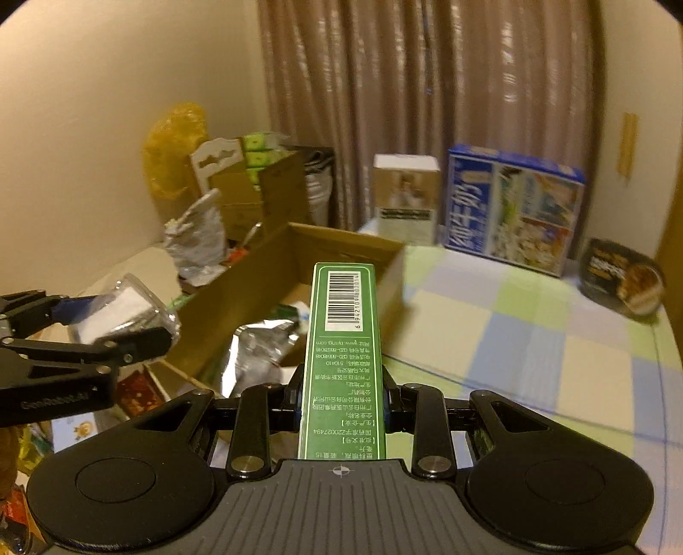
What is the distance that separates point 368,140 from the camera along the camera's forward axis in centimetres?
155.4

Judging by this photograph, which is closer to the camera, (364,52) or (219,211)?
(219,211)

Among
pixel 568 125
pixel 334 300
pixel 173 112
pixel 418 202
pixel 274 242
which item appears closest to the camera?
pixel 334 300

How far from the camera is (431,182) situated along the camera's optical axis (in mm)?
610

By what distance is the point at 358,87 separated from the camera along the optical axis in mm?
1391

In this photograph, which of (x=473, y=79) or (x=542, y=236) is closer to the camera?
(x=542, y=236)

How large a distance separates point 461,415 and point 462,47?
1581mm

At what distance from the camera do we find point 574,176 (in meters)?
0.447

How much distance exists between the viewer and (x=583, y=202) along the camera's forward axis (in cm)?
113.7

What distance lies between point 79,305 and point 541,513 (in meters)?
0.251

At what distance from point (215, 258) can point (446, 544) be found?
1.247 m

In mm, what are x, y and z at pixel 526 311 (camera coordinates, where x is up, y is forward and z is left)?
(-29, 509, -338)

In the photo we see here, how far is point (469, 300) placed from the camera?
1.792ft

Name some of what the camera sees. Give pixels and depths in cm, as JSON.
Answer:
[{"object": "checked tablecloth", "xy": [534, 325], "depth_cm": 48.0}, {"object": "barcode", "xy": [343, 302], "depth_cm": 13.1}, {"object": "silver foil bag", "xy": [260, 354], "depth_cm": 40.8}]

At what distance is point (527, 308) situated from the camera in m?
0.517

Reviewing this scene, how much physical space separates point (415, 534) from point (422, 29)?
64.54 inches

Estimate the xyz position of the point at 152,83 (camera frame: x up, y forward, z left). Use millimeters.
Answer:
(1070, 1138, 948)

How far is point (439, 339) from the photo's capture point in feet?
1.570
